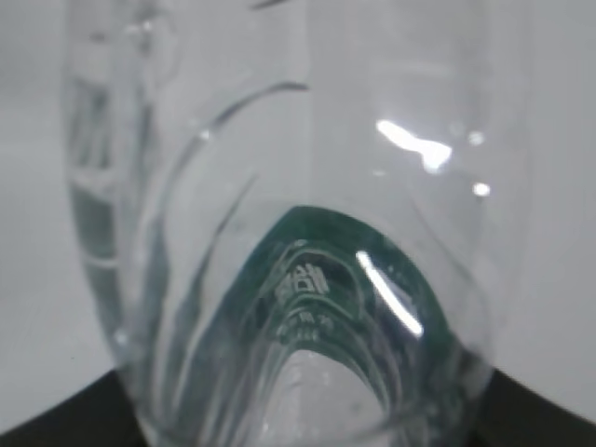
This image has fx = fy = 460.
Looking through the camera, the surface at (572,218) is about 14.6 in away.
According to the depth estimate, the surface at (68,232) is 9.2 in from the camera.
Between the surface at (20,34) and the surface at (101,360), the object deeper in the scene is the surface at (101,360).
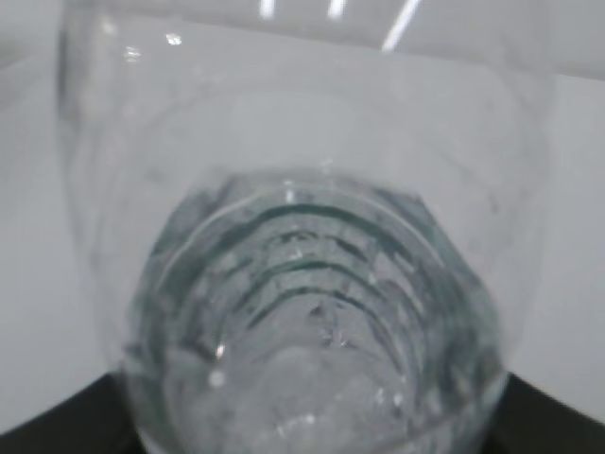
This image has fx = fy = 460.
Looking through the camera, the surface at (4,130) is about 12.6 in away.
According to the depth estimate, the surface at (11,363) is 7.4 in from the camera.
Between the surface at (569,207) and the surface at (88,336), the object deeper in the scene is the surface at (569,207).
